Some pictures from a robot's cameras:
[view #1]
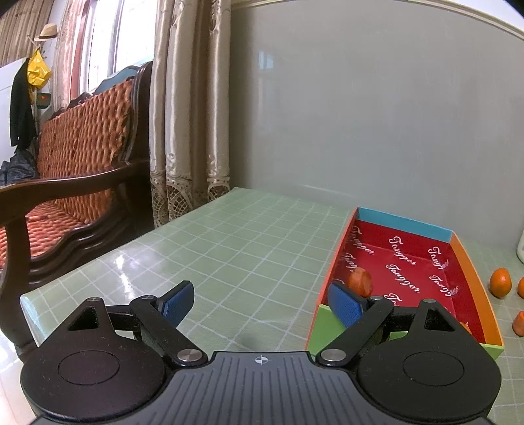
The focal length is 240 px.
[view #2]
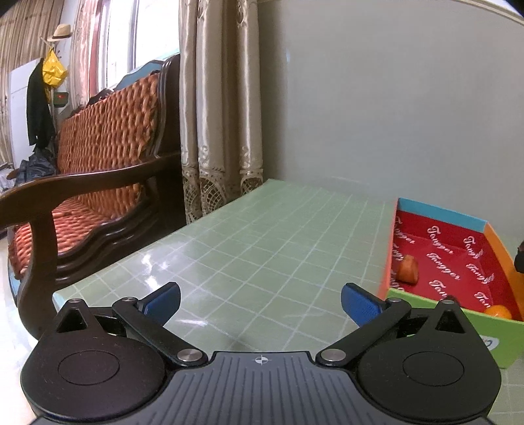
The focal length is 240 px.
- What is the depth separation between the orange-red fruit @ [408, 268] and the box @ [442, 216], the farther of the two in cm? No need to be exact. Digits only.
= 7
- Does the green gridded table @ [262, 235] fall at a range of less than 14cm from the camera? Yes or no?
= No
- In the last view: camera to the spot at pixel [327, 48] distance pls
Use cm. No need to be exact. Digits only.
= 45
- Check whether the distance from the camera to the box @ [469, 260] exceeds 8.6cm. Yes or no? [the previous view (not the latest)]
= Yes
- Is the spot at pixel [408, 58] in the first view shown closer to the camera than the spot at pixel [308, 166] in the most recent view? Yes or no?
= Yes
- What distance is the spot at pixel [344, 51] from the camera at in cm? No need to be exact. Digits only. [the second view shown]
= 43
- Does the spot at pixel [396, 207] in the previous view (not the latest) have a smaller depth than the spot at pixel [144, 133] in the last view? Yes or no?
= Yes
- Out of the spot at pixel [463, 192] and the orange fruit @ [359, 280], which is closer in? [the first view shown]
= orange fruit @ [359, 280]
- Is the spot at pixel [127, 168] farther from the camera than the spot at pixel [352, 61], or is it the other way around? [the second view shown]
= spot at pixel [127, 168]
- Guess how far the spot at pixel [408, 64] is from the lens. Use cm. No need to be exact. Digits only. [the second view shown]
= 37
